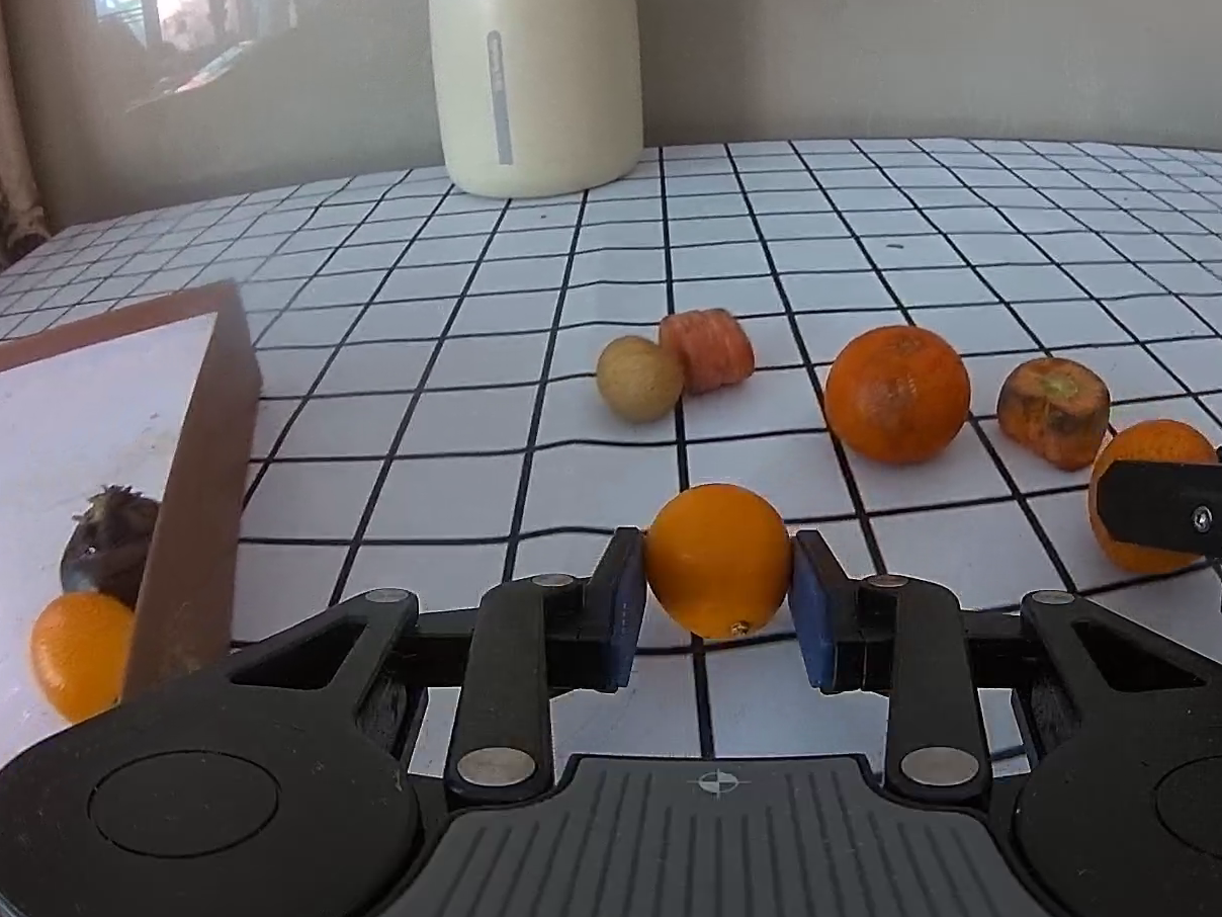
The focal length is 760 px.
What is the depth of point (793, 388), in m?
0.26
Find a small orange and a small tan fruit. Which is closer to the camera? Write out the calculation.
Small orange: at (716, 546), depth ≈ 14.0 cm
Small tan fruit: at (637, 377), depth ≈ 23.4 cm
Compare the depths: 14.0 < 23.4
Closer to the camera: small orange
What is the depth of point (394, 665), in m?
0.08
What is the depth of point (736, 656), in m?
0.16
